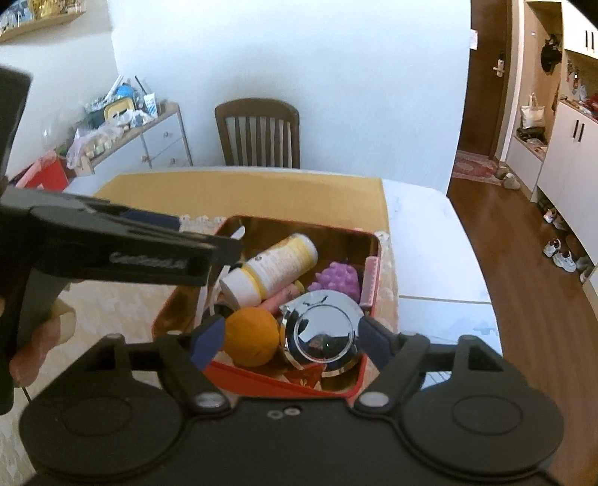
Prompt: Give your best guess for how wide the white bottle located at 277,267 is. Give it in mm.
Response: About 43 mm.

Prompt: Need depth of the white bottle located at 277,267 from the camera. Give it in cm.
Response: It's 28.3 cm away.

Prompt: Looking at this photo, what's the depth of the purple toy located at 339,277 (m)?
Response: Estimated at 0.265 m.

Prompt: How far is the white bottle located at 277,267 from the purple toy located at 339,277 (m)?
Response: Close to 0.064 m.

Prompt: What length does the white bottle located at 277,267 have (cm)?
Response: Maybe 11.0 cm.

